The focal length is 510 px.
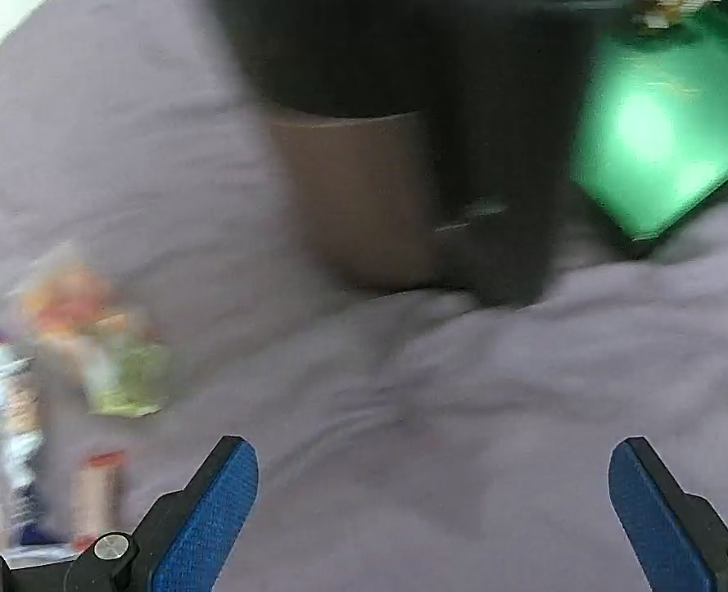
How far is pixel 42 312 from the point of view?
0.874ft

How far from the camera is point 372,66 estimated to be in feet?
0.474

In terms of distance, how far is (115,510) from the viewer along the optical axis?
0.841 ft

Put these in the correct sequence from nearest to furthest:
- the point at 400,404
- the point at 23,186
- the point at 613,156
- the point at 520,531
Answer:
the point at 520,531, the point at 400,404, the point at 613,156, the point at 23,186

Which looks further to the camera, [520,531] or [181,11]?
[181,11]

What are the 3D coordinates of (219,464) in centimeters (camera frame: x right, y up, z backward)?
(-3.2, -3.6, -10.2)

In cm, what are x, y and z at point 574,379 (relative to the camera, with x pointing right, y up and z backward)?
(9.9, -4.0, -22.3)

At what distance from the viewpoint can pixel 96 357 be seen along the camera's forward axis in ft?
0.867

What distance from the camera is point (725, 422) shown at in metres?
0.191

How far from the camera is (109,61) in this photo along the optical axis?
47.2 centimetres

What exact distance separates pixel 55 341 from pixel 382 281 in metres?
0.204

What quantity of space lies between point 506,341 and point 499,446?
0.172 ft

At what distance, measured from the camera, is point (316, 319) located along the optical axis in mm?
275

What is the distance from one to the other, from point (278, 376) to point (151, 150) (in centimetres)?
23.3

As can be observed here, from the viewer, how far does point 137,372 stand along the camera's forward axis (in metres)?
0.282

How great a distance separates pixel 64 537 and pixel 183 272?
0.190 metres

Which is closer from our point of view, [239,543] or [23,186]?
[239,543]
